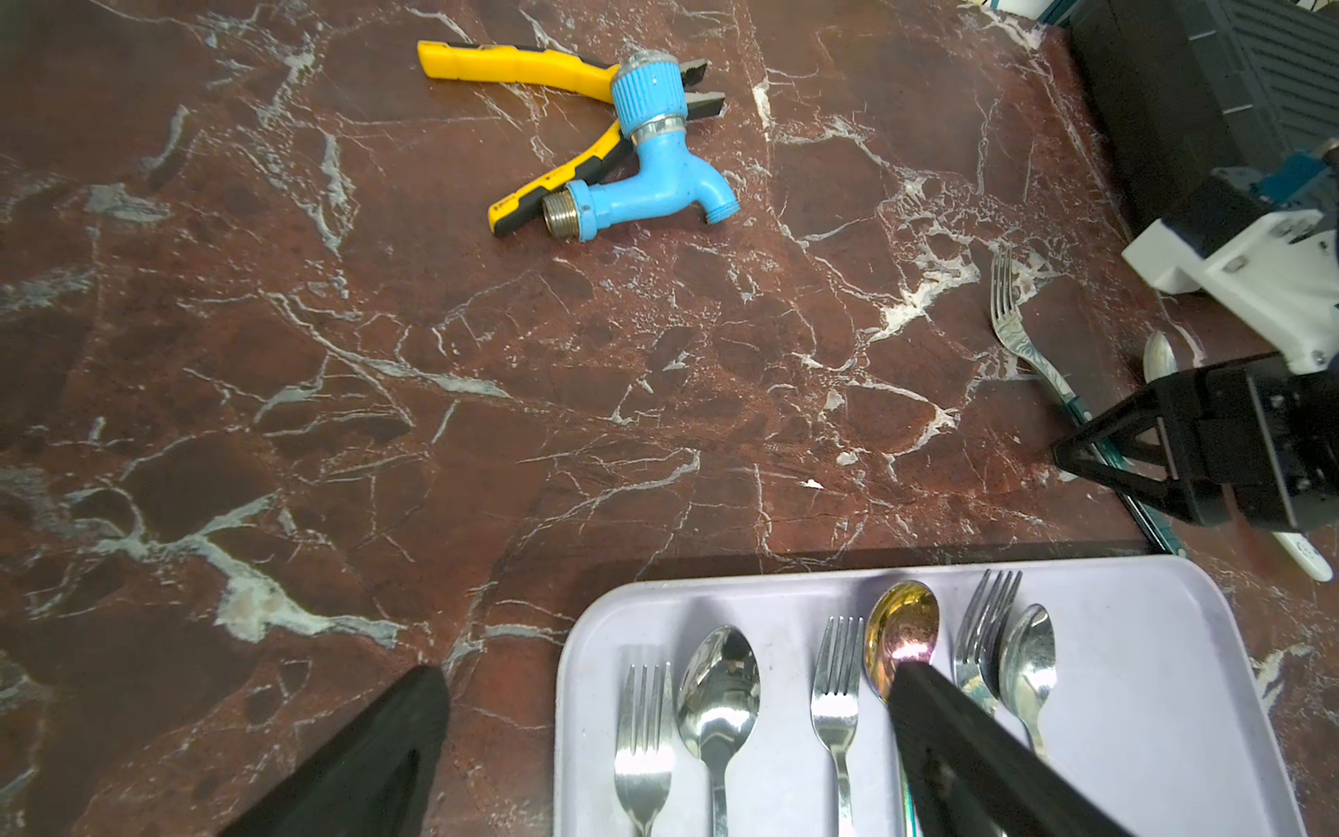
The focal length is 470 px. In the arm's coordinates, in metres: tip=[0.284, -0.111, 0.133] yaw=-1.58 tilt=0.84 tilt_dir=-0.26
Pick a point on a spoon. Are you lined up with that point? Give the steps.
Spoon: pixel (722, 687)
Where the gripper would land if lowered straight down: (596, 634)
Error right in the image ≈ 0.049 m
Error up in the image ≈ -0.018 m
Image right, in the arm's axes = (cos(yaw), sin(yaw)) = (cos(-1.58), sin(-1.58)) = (-0.009, -1.000)
Image up, in the arm's axes = (-sin(yaw), cos(yaw)) = (1.000, -0.009)
Move = error right · image right + error up · image up = 0.049 · (-0.009, -1.000) + (-0.018) · (1.000, -0.009) = (-0.018, -0.049) m
Goal = tip + move = (0.284, -0.111) + (-0.018, -0.049) = (0.266, -0.160) m
Length of the move = √((-0.018)² + (-0.049)²) = 0.052 m
Lined up (within 0.02 m)? 0.052 ≥ 0.02, so no
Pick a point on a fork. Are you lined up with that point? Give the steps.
Fork: pixel (644, 757)
Where the gripper would land if lowered straight down: (596, 634)
Error right in the image ≈ 0.021 m
Error up in the image ≈ -0.044 m
Image right, in the arm's axes = (cos(yaw), sin(yaw)) = (cos(-1.58), sin(-1.58)) = (-0.009, -1.000)
Image up, in the arm's axes = (-sin(yaw), cos(yaw)) = (1.000, -0.009)
Move = error right · image right + error up · image up = 0.021 · (-0.009, -1.000) + (-0.044) · (1.000, -0.009) = (-0.044, -0.021) m
Goal = tip + move = (0.284, -0.111) + (-0.044, -0.021) = (0.240, -0.132) m
Length of the move = √((-0.044)² + (-0.021)²) = 0.049 m
Lined up (within 0.02 m)? 0.049 ≥ 0.02, so no
